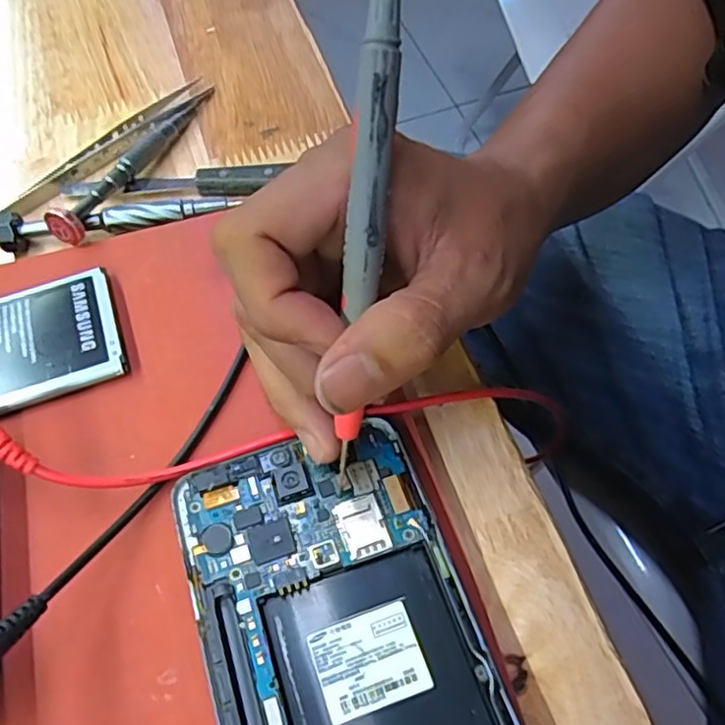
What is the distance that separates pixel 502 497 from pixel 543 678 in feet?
0.185

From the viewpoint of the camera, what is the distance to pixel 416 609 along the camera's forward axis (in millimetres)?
195

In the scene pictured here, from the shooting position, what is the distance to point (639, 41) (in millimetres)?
315

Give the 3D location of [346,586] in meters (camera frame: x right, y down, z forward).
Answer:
(-0.005, 0.069, 0.199)

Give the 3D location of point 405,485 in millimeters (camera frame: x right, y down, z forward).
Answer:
(14, 40, 213)

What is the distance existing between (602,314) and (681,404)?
79 mm

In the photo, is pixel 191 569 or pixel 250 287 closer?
pixel 250 287

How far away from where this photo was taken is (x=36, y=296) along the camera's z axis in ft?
0.838

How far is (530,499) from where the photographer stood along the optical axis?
0.731 ft

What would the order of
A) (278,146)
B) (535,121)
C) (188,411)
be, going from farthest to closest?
(278,146)
(535,121)
(188,411)

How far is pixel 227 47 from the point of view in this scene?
36.3cm

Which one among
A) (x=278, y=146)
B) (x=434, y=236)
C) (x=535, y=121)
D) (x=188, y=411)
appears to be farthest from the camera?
(x=278, y=146)

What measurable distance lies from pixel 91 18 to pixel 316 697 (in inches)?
14.95

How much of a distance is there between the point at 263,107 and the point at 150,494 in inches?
8.27

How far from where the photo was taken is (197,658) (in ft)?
0.629

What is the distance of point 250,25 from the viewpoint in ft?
1.222

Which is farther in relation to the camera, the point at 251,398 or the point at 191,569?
the point at 251,398

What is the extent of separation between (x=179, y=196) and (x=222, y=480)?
0.461 feet

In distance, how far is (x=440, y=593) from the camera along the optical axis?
0.197m

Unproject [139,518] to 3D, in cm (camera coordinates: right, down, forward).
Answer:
(-7.3, 5.1, 21.1)

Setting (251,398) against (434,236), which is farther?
(251,398)

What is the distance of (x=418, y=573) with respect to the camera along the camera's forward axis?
0.658 ft

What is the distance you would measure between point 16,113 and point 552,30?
41.18 inches
